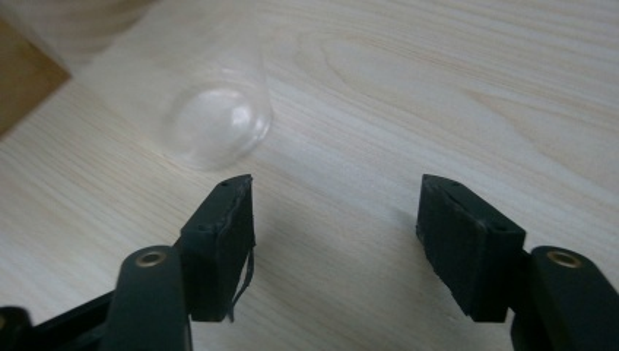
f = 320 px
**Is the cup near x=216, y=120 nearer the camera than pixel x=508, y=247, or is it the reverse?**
Of the cup near x=216, y=120 and pixel x=508, y=247, nearest the camera position is pixel x=508, y=247.

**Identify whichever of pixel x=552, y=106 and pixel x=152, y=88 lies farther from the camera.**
Of pixel x=552, y=106 and pixel x=152, y=88, the more distant from the viewpoint is pixel x=152, y=88.

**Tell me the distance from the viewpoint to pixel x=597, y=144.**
The depth of pixel x=597, y=144 is 4.7 inches.

